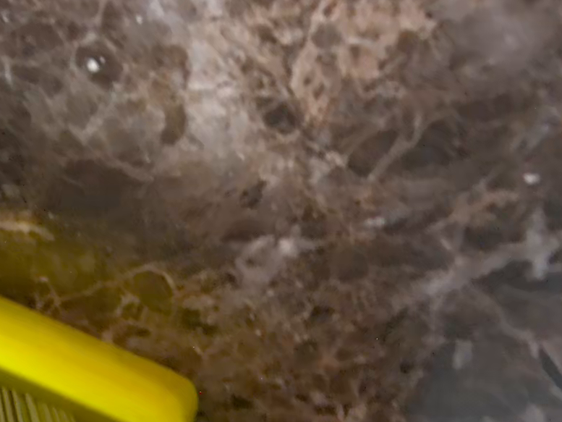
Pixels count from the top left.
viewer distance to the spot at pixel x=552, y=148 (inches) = 4.1
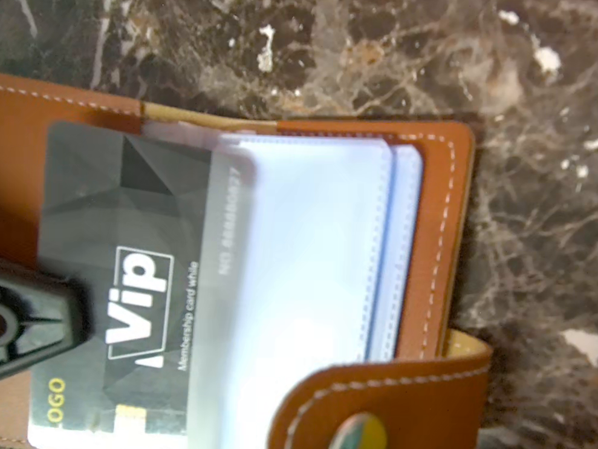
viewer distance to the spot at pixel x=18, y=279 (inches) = 4.9
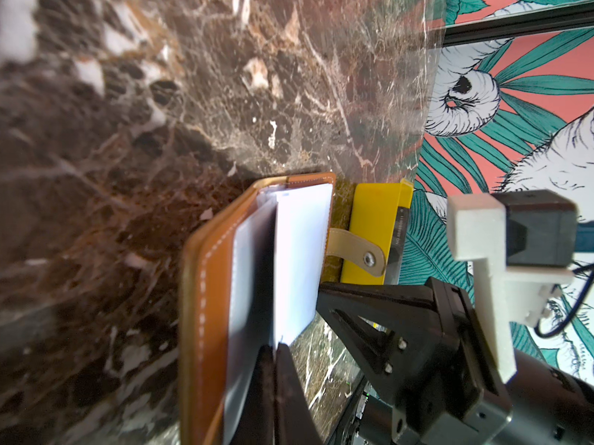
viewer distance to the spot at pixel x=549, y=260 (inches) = 5.2
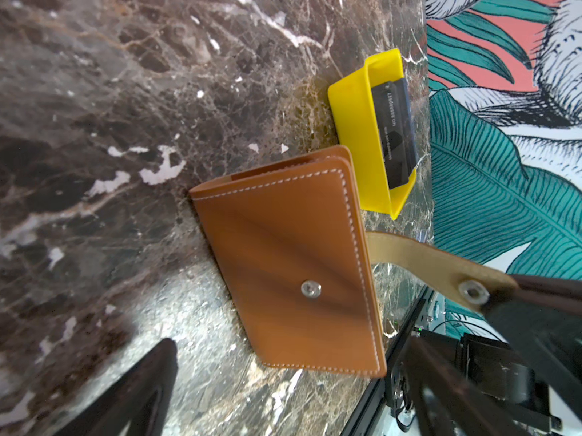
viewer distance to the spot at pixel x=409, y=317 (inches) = 16.1
